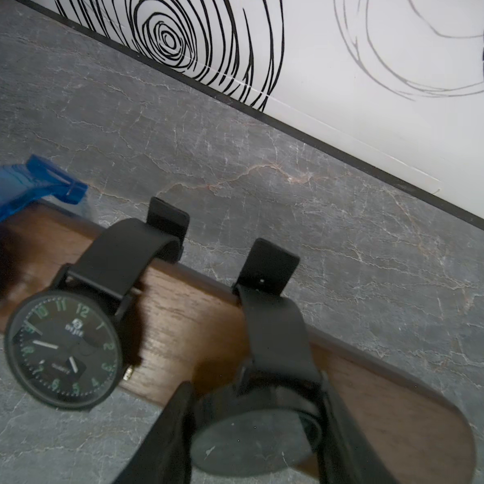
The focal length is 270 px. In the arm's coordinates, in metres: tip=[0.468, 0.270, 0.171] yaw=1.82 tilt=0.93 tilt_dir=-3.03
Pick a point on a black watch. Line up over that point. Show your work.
Black watch: pixel (68, 354)
Going straight down, the gripper lands at: (255, 394)
Gap right in the picture: about -0.064 m
Gap up in the picture: about 0.010 m
Picture right, in the arm's axes = (cos(yaw), sin(yaw)) = (cos(1.82), sin(1.82)) = (-0.247, 0.969)
Picture up, in the arm's axes = (-sin(yaw), cos(yaw)) = (-0.969, -0.247)
Move = gap right * picture right + gap up * picture up = -0.064 * (-0.247, 0.969) + 0.010 * (-0.969, -0.247) = (0.006, -0.064) m
New position = tip + move = (0.468, 0.270) + (0.006, -0.064) = (0.474, 0.206) m
Length of the move = sqrt(0.006^2 + (-0.064)^2) = 0.064 m
Lined up already (within 0.02 m)? 0.064 >= 0.02, so no
